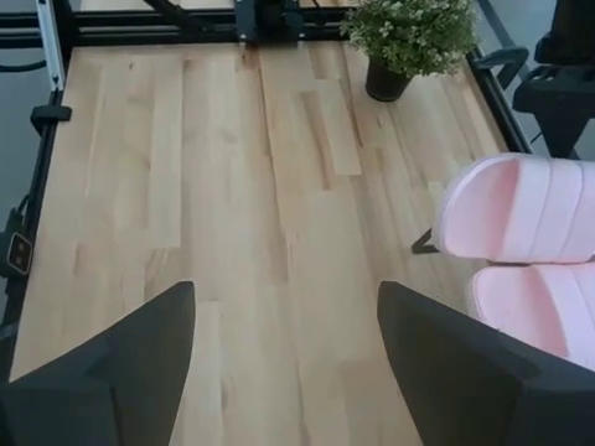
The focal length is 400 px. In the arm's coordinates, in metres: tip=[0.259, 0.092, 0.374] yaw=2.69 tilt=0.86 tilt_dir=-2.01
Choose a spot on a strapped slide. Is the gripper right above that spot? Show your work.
Strapped slide: pixel (534, 209)
Going straight down, the gripper lands at: (269, 411)
Error right in the picture ≈ 0.228 m
Error up in the picture ≈ 0.144 m
Picture right, in the arm's axes = (cos(yaw), sin(yaw)) = (cos(2.69), sin(2.69)) = (-0.900, 0.436)
Picture up, in the arm's axes = (-sin(yaw), cos(yaw)) = (-0.436, -0.900)
Move = error right · picture right + error up · picture up = 0.228 · (-0.900, 0.436) + 0.144 · (-0.436, -0.900) = (-0.268, -0.030) m
Goal = tip + move = (0.259, 0.092) + (-0.268, -0.030) = (-0.009, 0.062) m
Distance to move = √((-0.268)² + (-0.030)²) = 0.270 m
Lined up (within 0.02 m)? 0.270 ≥ 0.02, so no
